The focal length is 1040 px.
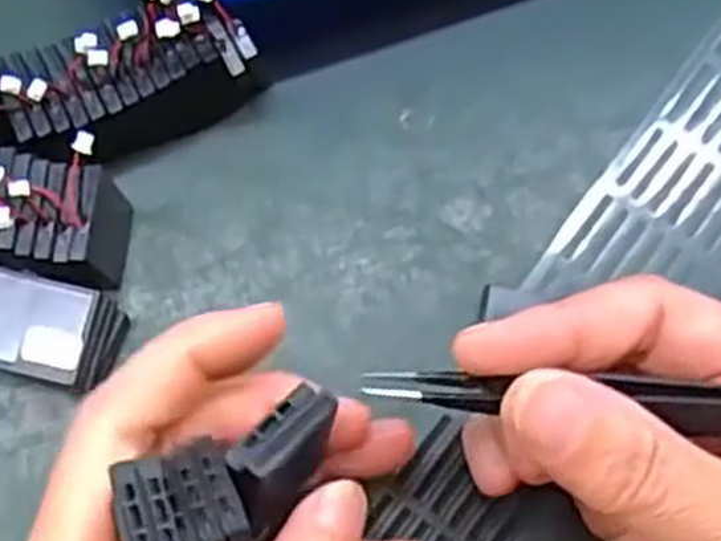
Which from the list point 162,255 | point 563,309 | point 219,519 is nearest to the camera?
point 219,519

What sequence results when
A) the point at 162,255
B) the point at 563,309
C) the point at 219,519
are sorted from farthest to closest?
the point at 162,255 > the point at 563,309 > the point at 219,519

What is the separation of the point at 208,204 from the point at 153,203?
1.6 cm

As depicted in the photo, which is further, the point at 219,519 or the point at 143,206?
the point at 143,206

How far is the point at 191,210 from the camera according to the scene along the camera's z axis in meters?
0.29

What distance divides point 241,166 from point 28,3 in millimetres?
86

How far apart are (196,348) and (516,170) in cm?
12.4

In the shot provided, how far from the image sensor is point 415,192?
29.8cm

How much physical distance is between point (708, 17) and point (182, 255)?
17.0cm

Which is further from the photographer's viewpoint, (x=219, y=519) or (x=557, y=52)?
(x=557, y=52)

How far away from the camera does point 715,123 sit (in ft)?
1.01

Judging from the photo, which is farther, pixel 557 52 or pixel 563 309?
pixel 557 52

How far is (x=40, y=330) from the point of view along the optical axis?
259mm

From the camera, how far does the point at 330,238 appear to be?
0.963 ft

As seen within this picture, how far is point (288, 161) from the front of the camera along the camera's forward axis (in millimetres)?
299

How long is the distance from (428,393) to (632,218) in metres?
0.11

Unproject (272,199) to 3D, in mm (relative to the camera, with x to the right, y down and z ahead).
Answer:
(-25, -20, 296)

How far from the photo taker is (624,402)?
208mm

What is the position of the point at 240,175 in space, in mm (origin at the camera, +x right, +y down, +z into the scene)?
(-34, -27, 297)

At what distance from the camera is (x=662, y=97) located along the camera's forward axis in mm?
307

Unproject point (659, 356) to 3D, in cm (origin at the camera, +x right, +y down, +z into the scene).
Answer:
(6.4, 1.8, 22.9)

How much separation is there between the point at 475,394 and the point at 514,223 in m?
0.09

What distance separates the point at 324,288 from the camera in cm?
29.0
